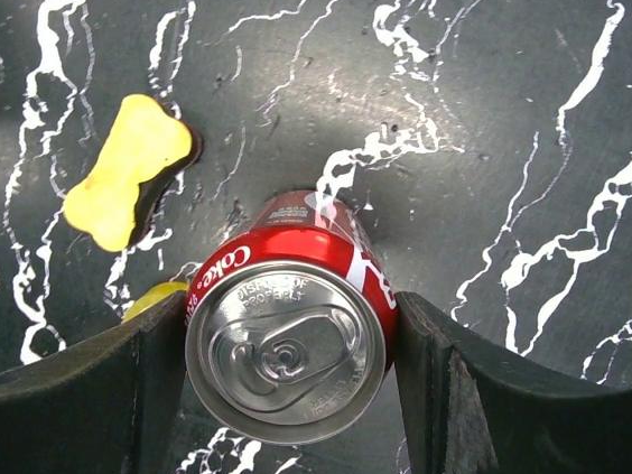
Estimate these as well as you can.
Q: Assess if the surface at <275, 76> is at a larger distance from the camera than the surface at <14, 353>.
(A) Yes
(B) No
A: B
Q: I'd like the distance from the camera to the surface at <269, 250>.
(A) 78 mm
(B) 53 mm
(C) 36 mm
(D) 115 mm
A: D
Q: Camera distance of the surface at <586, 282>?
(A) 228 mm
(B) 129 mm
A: A
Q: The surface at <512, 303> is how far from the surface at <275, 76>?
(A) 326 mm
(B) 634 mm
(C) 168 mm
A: C
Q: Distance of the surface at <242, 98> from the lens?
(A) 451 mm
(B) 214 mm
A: B
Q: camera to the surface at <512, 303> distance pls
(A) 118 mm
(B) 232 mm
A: B
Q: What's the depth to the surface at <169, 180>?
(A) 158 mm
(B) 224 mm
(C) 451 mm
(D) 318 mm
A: B
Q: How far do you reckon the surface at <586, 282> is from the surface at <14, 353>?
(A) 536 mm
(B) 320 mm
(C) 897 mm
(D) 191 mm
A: B
